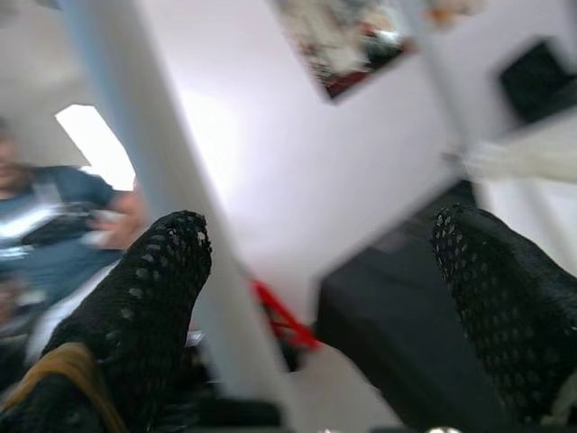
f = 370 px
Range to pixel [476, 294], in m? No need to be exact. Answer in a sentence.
Seen from the camera, pixel [476, 294] lies at a depth of 0.08 metres.
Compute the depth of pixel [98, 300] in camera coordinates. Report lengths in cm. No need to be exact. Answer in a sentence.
The distance between the lens and pixel [98, 300] is 6 centimetres.
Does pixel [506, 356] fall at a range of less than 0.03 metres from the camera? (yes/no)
no
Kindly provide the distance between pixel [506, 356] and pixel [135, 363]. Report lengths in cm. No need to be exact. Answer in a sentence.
Between pixel [506, 356] and pixel [135, 363], the distance is 7 centimetres.
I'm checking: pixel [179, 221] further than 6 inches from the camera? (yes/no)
no
